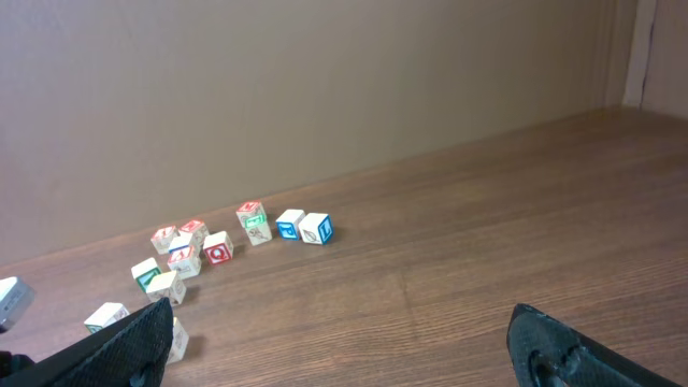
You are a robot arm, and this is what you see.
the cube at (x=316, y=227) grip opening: 4 centimeters
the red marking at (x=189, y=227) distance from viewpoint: 53 centimeters
